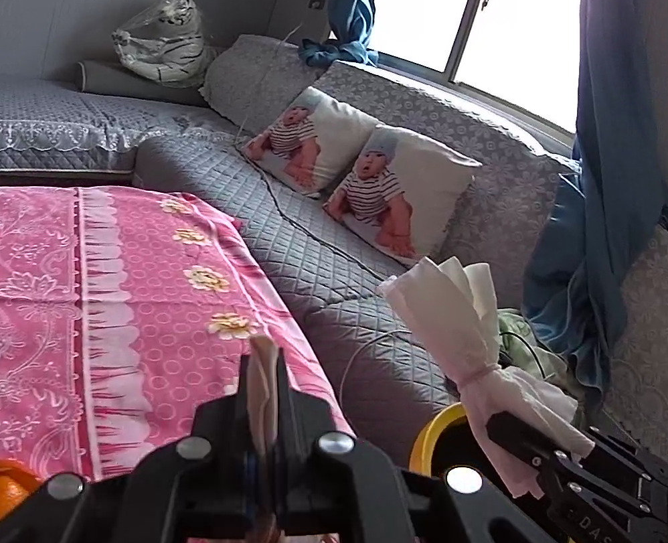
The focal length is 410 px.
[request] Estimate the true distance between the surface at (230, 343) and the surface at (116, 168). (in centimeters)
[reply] 120.1 centimeters.
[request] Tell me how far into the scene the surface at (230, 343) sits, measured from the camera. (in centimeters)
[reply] 37.1 centimeters.
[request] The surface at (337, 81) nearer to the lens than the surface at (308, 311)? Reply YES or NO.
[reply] NO.
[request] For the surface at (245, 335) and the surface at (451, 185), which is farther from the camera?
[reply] The surface at (451, 185).
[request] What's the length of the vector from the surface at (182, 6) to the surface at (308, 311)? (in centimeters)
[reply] 181.7 centimeters.
